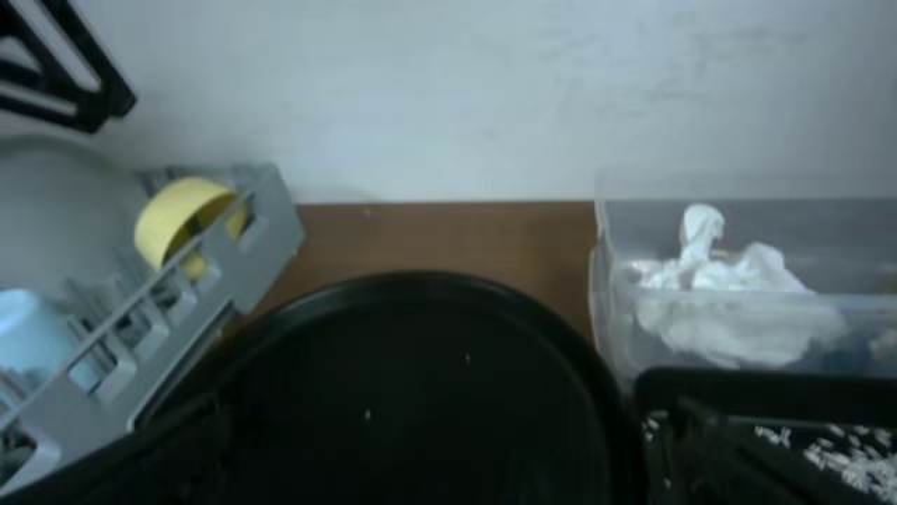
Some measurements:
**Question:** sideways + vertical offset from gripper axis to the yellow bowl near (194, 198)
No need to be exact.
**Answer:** Shift 24 centimeters left and 6 centimeters down.

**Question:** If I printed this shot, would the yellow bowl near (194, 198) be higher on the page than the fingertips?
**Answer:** Yes.

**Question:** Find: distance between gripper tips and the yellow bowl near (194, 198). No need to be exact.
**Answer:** I'd put it at 43 centimeters.

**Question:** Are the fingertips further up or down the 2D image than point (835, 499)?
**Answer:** The fingertips are further up in the 2D image.

